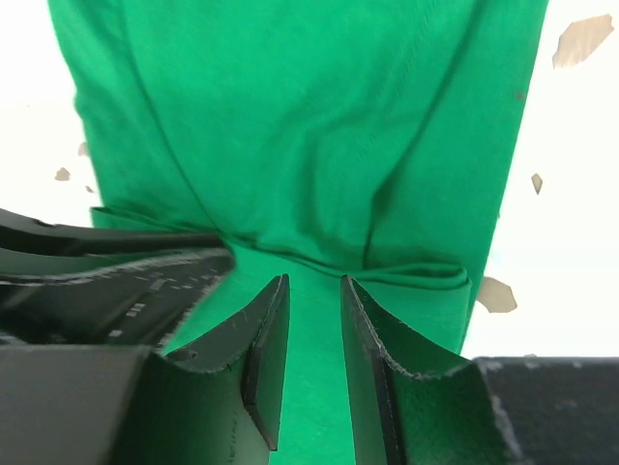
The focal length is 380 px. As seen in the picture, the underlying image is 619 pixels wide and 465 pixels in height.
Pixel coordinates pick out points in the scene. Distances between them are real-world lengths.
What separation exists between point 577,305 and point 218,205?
17.4cm

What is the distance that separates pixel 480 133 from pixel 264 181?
9.8 centimetres

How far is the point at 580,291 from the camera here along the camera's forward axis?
158mm

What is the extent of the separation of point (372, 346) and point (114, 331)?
13.3cm

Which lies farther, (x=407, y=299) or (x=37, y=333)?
(x=407, y=299)

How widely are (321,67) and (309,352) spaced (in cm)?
14.2

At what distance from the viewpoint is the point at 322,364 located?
208 millimetres

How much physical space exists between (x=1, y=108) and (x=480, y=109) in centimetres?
29.3

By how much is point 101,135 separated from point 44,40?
0.219ft

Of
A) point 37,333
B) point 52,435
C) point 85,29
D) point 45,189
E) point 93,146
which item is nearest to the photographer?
point 52,435

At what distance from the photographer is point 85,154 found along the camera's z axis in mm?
235

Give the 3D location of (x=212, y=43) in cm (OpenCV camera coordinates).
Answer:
(-4.8, -9.0, 17.3)

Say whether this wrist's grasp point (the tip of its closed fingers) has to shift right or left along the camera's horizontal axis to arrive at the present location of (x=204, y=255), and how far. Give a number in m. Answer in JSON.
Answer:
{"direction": "left", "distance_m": 0.053}

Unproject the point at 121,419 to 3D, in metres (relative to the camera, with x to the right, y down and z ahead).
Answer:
(-0.016, 0.015, 0.031)

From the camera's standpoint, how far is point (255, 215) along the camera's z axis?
0.632 feet

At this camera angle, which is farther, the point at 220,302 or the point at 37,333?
the point at 220,302

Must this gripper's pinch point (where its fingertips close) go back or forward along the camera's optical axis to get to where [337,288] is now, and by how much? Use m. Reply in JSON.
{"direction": "forward", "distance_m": 0.042}

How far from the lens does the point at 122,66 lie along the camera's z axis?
0.190 m

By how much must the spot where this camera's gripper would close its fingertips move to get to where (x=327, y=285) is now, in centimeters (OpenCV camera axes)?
(0.6, 0.6, 4.3)

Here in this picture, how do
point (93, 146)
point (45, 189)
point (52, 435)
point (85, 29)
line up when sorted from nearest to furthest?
point (52, 435)
point (85, 29)
point (93, 146)
point (45, 189)

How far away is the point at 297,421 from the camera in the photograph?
22.5 cm

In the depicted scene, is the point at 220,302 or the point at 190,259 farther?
the point at 220,302

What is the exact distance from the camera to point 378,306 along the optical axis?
108mm

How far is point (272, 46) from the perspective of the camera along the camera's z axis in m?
0.165

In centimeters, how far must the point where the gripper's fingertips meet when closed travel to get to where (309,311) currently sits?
5.4

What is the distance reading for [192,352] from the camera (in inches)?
2.95

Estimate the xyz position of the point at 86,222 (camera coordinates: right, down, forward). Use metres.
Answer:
(-0.156, -0.011, 0.255)
